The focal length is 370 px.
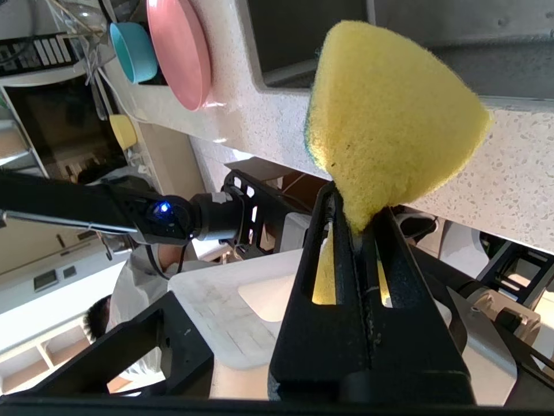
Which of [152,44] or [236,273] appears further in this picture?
[152,44]

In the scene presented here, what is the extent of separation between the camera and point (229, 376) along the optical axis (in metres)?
0.273

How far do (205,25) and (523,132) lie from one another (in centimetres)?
48.4

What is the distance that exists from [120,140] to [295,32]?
105.2 centimetres

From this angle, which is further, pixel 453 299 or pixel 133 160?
pixel 133 160

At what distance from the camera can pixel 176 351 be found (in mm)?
301

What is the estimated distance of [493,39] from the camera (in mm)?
400

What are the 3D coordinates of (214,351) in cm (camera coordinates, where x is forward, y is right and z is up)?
(28.5, -4.6, -10.7)

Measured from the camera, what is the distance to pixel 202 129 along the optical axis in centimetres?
75.3

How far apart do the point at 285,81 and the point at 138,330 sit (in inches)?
13.84

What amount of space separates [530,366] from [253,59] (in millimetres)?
471

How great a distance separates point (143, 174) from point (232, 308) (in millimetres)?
1219

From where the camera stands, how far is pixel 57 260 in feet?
12.513

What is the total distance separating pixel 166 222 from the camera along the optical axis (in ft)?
2.002

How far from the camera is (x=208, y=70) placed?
594 millimetres

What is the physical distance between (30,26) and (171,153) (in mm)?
569

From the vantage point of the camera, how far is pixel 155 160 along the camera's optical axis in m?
1.355

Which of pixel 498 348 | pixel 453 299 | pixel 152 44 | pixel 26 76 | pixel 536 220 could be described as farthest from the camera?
pixel 26 76

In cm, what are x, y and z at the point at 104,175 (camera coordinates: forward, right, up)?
(152.9, -67.0, 12.7)

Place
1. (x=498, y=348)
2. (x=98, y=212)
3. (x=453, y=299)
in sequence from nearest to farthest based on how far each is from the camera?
(x=498, y=348), (x=453, y=299), (x=98, y=212)

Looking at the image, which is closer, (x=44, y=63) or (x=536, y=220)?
(x=536, y=220)

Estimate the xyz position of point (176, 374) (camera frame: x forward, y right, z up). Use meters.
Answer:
(0.289, -0.075, -0.126)

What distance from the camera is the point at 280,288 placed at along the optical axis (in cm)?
37.5
